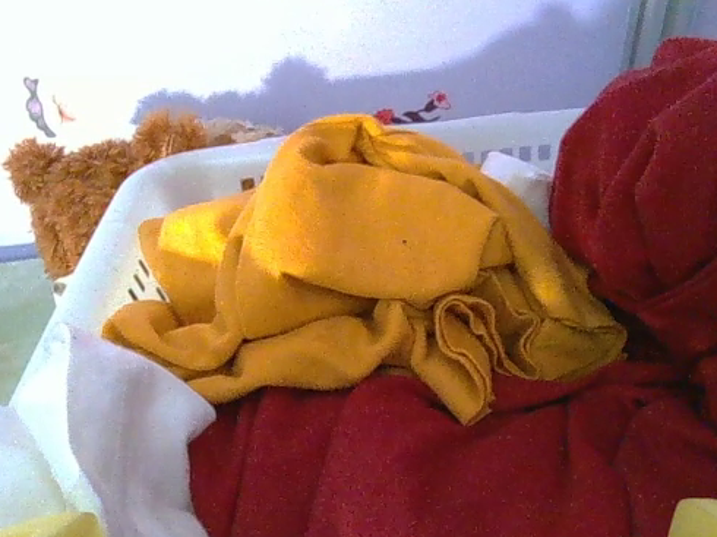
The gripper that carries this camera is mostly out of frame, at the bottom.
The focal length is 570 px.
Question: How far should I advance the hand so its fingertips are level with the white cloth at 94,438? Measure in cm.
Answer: 2.7 centimetres

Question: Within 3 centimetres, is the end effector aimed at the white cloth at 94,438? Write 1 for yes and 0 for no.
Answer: 0

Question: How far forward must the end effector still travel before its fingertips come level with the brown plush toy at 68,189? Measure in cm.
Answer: 23.4 centimetres

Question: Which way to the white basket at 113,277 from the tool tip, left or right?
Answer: left

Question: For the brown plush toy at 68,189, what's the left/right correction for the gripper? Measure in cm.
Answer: left 16.7 centimetres

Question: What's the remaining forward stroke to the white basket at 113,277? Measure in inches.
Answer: 4.6 inches

